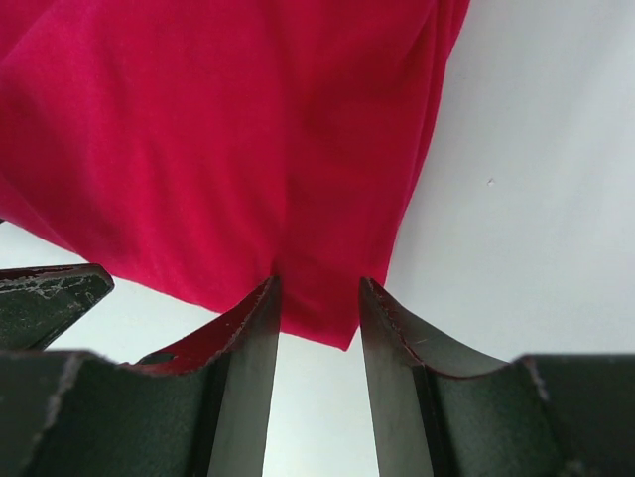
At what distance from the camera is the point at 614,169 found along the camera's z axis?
0.440 feet

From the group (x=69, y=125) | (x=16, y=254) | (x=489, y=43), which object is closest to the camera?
(x=489, y=43)

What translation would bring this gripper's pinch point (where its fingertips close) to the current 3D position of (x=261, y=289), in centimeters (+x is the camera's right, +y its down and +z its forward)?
(-1.9, -0.1, -2.1)

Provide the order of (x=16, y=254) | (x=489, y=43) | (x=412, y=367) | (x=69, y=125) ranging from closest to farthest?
(x=412, y=367) < (x=489, y=43) < (x=69, y=125) < (x=16, y=254)

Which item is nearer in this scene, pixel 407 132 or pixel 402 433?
pixel 402 433

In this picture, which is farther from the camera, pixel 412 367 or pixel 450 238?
pixel 450 238

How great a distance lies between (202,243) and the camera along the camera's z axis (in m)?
0.157

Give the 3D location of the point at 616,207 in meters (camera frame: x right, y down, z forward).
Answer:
(0.107, -0.012, 0.139)

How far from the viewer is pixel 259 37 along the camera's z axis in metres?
0.127

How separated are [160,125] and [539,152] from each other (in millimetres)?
139

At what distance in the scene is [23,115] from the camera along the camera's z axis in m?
0.152

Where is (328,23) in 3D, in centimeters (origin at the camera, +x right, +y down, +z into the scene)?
(0.2, -6.9, 12.2)

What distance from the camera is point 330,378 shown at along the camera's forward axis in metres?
0.204

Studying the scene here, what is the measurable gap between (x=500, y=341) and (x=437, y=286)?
39 millimetres

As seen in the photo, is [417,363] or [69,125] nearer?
[417,363]

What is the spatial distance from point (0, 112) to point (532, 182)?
20.7 cm

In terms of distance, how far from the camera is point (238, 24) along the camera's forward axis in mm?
126

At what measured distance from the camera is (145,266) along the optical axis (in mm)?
166

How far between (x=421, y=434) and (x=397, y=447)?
0.019 m

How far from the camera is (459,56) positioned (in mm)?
132

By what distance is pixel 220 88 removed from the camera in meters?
0.136

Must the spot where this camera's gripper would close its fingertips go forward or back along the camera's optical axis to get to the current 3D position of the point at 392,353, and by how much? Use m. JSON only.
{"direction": "back", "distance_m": 0.068}

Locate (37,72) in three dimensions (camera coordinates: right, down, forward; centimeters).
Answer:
(-10.7, -6.3, 14.4)

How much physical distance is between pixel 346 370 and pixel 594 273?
0.389 feet

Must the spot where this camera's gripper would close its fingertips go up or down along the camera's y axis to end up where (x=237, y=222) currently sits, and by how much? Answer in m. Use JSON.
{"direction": "up", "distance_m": 0.024}

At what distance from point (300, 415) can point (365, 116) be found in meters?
0.169

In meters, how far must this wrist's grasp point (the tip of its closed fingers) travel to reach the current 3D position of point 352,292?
0.016
